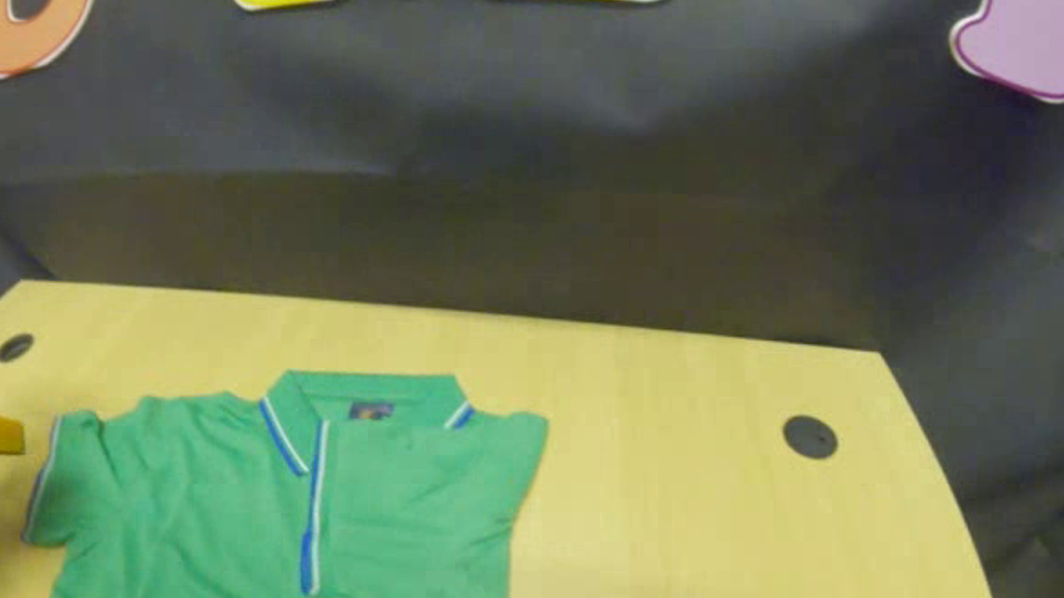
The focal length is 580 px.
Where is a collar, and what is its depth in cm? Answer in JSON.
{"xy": [310, 401], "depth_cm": 47.2}
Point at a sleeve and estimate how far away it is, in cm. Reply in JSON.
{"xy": [86, 482], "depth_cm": 38.0}
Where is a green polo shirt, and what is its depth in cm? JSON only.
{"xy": [231, 510], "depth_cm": 37.4}
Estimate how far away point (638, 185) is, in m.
0.43
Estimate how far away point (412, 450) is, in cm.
42.4
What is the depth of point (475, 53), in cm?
36.7
